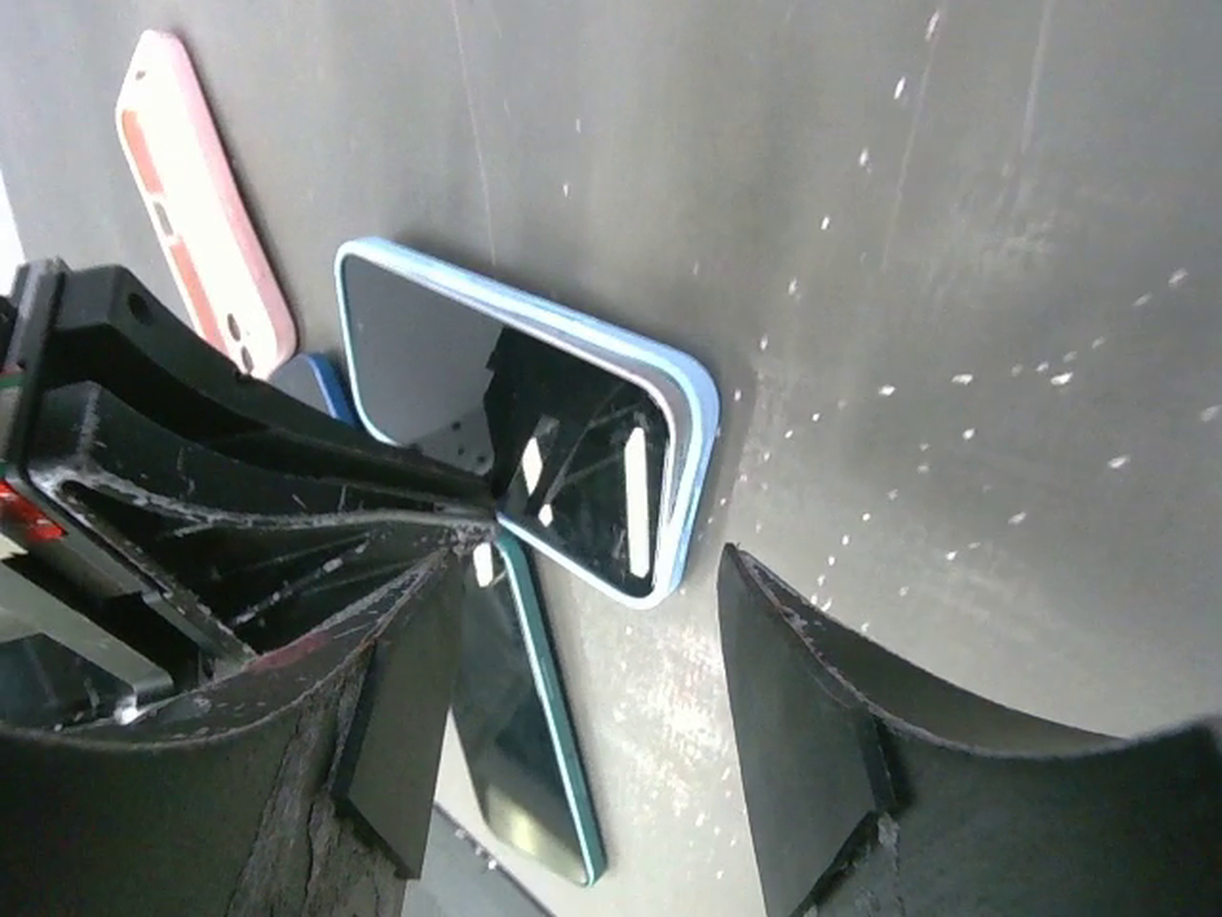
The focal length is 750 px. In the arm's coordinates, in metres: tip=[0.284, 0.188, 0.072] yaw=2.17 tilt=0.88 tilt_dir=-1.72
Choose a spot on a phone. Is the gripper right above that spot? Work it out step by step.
Phone: at (239, 314)
Where the gripper would land: (748, 491)
Gap right in the picture ≈ -0.273 m
Gap up in the picture ≈ 0.022 m
Picture right, in the arm's axes = (cos(yaw), sin(yaw)) = (cos(2.17), sin(2.17)) = (-0.564, 0.826)
Picture up, in the arm's axes = (-sin(yaw), cos(yaw)) = (-0.826, -0.564)
Move = gap right × picture right + gap up × picture up = -0.273 × (-0.564, 0.826) + 0.022 × (-0.826, -0.564) = (0.136, -0.238) m
New position = tip + move = (0.284, 0.188) + (0.136, -0.238) = (0.420, -0.050) m
Distance to move = √(0.136² + (-0.238)²) = 0.274 m
Lined up (within 0.02 m)? 0.274 ≥ 0.02, so no
